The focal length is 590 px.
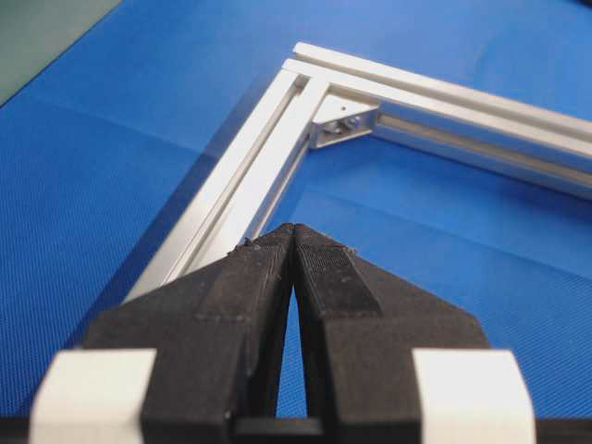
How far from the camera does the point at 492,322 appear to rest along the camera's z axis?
0.849ft

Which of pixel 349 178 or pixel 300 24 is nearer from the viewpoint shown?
pixel 349 178

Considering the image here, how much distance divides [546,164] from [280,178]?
0.14 metres

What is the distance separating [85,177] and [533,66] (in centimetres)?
29.4

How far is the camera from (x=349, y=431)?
0.06 meters

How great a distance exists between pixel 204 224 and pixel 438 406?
8.05 inches

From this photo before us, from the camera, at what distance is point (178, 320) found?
0.08 metres

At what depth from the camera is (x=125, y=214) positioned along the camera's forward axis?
0.29 metres

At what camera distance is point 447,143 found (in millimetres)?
318

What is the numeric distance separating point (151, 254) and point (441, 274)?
13.5cm

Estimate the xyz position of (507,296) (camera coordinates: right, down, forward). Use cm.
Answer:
(10.1, 3.6, 26.8)

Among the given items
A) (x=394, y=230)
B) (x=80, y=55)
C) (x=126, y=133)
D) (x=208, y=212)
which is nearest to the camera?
(x=208, y=212)

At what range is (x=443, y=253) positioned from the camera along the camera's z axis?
28.3 centimetres

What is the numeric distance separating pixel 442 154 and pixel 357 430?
0.917 ft

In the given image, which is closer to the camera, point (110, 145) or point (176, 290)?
point (176, 290)

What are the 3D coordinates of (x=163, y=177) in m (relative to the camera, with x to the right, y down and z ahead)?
(-0.063, -0.021, 0.306)

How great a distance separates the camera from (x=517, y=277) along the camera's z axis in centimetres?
27.6

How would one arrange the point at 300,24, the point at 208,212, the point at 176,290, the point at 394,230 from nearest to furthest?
the point at 176,290
the point at 208,212
the point at 394,230
the point at 300,24

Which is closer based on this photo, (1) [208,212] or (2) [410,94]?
(1) [208,212]

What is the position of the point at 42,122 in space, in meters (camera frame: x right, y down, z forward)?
(-0.136, -0.053, 0.328)

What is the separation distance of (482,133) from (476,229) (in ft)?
0.17

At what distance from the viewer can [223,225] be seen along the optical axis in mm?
260

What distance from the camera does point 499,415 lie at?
0.06 metres
